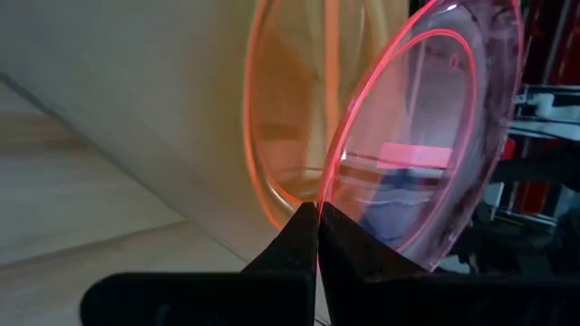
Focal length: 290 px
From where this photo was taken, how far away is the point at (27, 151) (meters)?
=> Around 0.173 meters.
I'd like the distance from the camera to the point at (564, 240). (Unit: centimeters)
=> It's about 43.4 centimeters away.
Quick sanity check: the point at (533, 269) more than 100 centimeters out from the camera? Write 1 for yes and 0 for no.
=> 0
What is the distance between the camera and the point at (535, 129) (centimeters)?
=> Around 219.1 centimeters.
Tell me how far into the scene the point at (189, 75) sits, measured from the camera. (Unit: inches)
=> 9.5 inches, roughly.
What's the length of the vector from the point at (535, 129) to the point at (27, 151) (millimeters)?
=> It's about 2849 millimeters.
